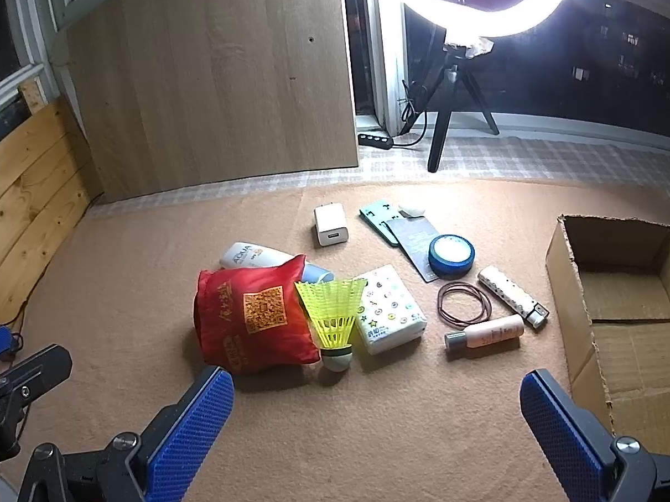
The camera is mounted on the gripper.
For a person facing the camera, which one is on their left, the white charger or the lighter?

the lighter

A crop window is centered on the white tube. To re-center it on the lighter, which way should it slide, left or right?

right

After turning this image 90 degrees to the left, is the open cardboard box at (645, 325) in the bottom or top half?

top

If rows were numbered upward starting from the bottom edge, which of the tissue pack or the white charger would be in a higher-numbered row?

the white charger

